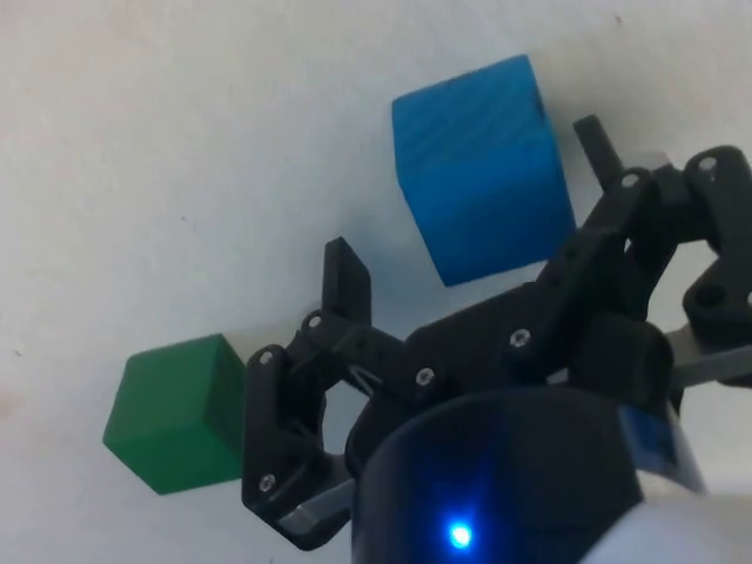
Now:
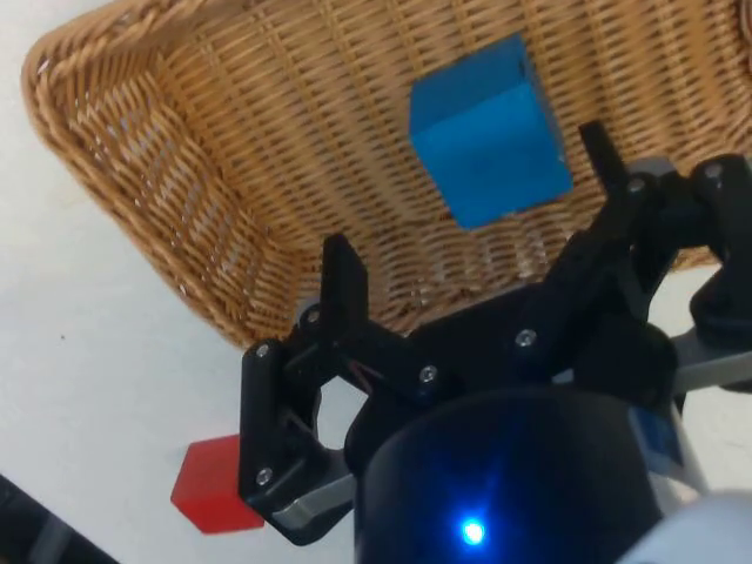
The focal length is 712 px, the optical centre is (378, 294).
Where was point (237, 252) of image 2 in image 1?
out of view
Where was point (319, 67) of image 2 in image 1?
out of view
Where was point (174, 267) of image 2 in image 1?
out of view
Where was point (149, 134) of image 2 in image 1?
out of view
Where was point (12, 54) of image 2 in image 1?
out of view
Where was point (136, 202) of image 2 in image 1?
out of view
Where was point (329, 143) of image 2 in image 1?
out of view
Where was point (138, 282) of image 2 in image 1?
out of view
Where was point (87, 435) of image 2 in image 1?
out of view
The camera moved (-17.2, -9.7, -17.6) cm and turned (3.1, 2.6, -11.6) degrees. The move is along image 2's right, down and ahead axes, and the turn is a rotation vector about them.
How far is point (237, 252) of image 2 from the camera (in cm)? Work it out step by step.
Match in image 1: out of view, so can't triangulate
Estimated depth ≈ 36.7 cm
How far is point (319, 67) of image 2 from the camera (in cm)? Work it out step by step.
Match in image 1: out of view, so can't triangulate
Estimated depth ≈ 31.7 cm
